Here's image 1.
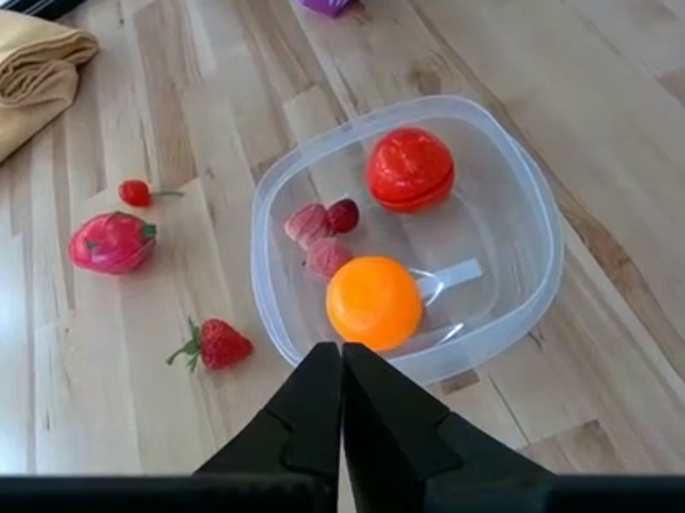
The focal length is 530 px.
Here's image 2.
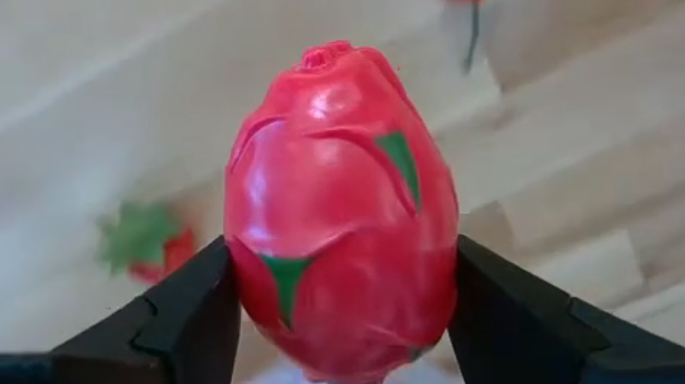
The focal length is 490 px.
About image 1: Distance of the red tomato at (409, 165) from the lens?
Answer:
Around 30.8 cm.
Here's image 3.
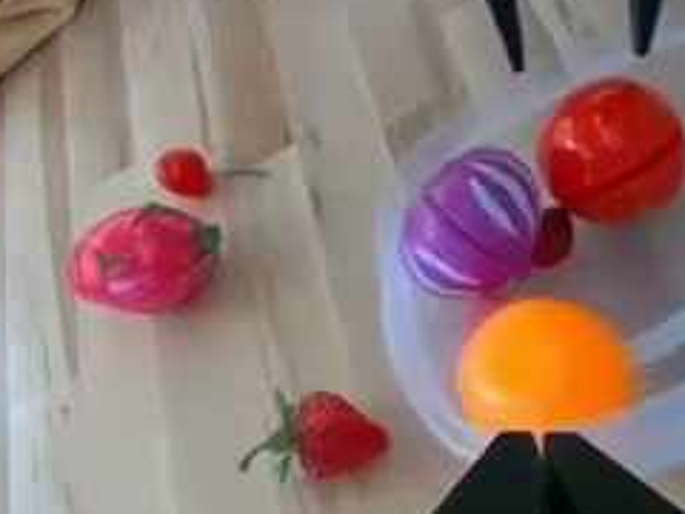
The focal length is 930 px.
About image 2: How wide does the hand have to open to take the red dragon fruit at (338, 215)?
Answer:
Maybe 4.5 cm.
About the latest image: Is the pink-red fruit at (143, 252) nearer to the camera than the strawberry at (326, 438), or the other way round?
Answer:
Should be the strawberry.
